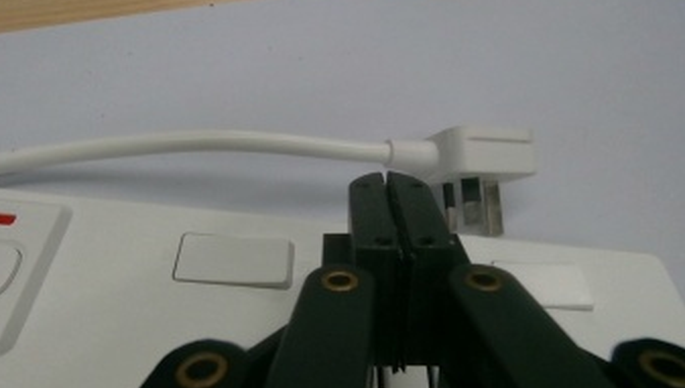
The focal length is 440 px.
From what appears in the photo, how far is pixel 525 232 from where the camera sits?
0.173 metres

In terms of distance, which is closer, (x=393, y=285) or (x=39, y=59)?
(x=393, y=285)

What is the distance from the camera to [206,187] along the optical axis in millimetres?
157

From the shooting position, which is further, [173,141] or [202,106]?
[202,106]

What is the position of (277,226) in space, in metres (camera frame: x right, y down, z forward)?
(-0.018, 0.009, 0.123)

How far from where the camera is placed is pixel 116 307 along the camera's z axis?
10.2 cm

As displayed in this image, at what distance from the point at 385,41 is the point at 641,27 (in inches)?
8.22

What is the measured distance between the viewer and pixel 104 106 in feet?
0.558

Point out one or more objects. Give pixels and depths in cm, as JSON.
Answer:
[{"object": "white plug", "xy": [476, 155], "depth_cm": 14.6}, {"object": "red indicator", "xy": [1, 218], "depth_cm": 10.7}]

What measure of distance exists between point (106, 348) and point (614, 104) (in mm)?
264

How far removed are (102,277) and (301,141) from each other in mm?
69

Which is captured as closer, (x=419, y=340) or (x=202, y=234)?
(x=419, y=340)

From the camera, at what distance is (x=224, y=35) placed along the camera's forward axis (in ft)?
0.693

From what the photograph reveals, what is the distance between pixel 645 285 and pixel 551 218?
4.7cm

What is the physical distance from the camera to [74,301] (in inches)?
3.97

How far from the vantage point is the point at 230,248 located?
0.379 feet

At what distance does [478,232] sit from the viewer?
15.6 cm

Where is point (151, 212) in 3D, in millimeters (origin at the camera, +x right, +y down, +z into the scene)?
(-52, 5, 118)
